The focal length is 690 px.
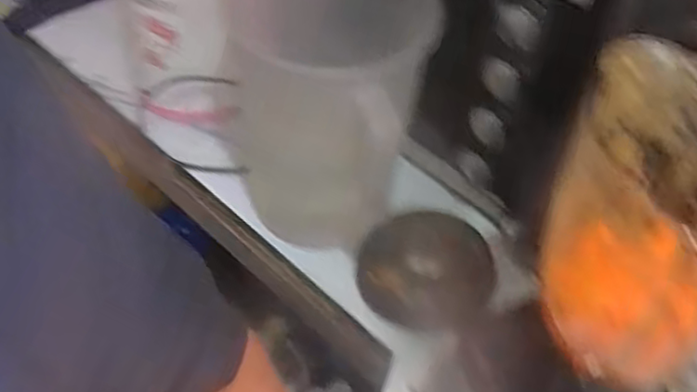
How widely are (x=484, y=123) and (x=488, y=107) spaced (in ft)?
0.069

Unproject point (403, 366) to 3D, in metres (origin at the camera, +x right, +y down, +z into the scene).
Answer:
(0.054, 0.167, 0.679)

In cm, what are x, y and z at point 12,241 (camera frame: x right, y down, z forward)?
(-11.3, 1.5, 23.2)

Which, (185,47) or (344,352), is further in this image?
(185,47)

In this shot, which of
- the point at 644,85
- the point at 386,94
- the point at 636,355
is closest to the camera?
the point at 644,85

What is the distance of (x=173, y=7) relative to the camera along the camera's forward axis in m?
0.762

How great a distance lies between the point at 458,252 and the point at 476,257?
0.77 inches

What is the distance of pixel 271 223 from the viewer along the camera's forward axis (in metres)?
0.785

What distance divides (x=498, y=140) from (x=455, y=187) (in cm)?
12.3

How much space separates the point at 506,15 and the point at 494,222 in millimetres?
279

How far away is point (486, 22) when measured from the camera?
623 millimetres

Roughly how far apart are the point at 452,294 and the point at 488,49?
0.243 metres

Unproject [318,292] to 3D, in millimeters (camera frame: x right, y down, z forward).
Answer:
(-32, 102, 736)

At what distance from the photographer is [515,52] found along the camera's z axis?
62.3 cm

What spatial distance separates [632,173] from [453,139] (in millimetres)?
300

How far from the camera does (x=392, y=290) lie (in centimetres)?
72.3

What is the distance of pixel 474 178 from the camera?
2.498 feet

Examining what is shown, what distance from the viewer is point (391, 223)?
0.769 meters

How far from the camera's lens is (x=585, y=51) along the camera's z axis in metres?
0.574

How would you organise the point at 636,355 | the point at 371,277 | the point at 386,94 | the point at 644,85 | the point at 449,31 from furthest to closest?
the point at 371,277, the point at 449,31, the point at 386,94, the point at 636,355, the point at 644,85

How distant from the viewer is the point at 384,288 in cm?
72.6

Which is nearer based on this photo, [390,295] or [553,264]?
[553,264]

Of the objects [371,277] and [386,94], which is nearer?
[386,94]
